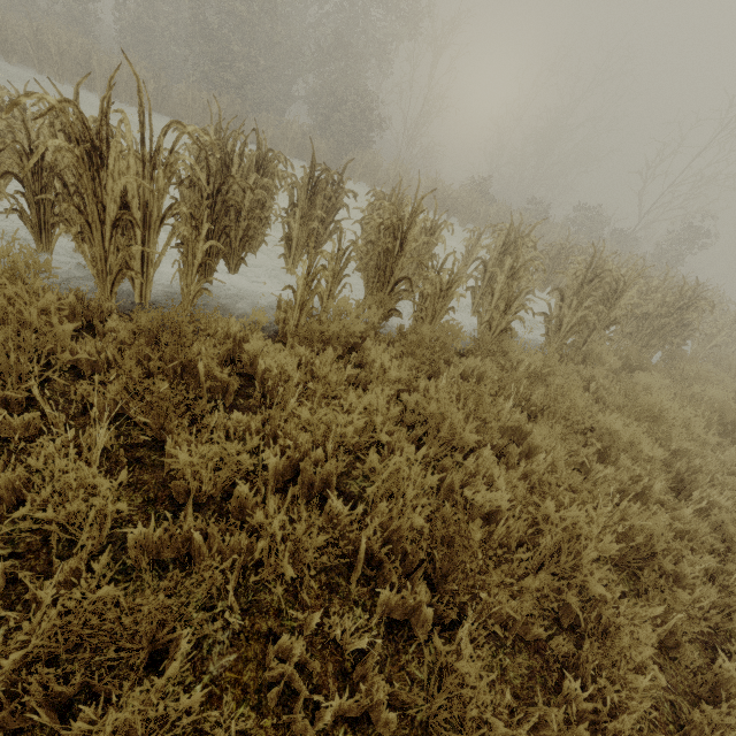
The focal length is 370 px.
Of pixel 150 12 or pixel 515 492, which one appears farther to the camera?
pixel 150 12

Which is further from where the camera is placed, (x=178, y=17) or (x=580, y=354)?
(x=178, y=17)

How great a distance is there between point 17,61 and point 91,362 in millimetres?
23692

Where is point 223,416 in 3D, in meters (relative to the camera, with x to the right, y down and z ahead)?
(-1.10, 0.37, 2.80)

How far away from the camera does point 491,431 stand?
3.65m

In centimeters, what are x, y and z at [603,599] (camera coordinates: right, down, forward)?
(150, 147, 234)

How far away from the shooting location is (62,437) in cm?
231

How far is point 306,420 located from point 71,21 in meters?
28.4

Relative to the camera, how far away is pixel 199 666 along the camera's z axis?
5.60 ft

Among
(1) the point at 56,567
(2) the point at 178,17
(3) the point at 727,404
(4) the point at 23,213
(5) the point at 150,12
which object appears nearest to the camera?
(1) the point at 56,567

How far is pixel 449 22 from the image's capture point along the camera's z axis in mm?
22375

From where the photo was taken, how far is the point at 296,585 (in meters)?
2.13

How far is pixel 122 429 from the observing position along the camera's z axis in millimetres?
2609

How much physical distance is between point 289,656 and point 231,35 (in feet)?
79.6

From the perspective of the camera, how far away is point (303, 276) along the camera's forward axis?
12.1 feet

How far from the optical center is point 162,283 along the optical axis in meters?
4.64

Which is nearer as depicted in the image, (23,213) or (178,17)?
(23,213)

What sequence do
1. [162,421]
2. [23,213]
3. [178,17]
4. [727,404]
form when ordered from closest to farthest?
1. [162,421]
2. [23,213]
3. [727,404]
4. [178,17]

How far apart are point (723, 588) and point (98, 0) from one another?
32.0m

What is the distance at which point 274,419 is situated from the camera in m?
2.79

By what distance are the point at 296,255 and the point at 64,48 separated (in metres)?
19.1

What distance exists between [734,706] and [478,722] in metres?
1.77

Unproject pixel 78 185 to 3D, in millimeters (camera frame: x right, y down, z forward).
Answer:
(-3076, -1939, 3914)
